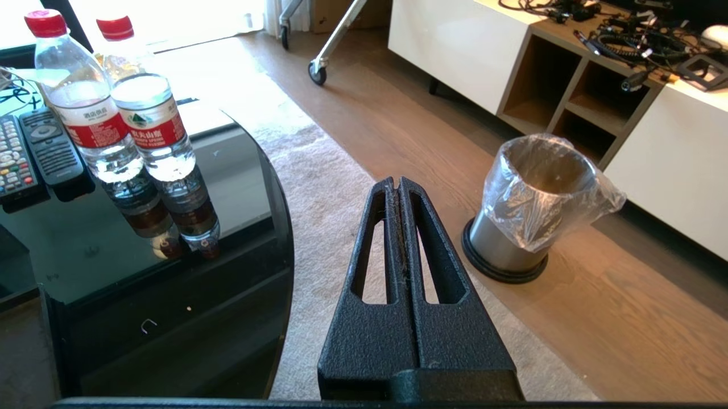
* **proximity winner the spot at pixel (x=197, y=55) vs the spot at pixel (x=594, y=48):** The spot at pixel (x=594, y=48)
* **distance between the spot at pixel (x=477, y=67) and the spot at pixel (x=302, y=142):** 0.7 metres
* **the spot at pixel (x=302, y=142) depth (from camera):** 1.3 metres
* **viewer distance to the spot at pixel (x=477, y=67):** 1.3 metres
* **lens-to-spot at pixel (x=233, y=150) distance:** 0.5 metres
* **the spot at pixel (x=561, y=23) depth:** 1.1 metres
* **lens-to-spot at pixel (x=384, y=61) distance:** 1.7 metres
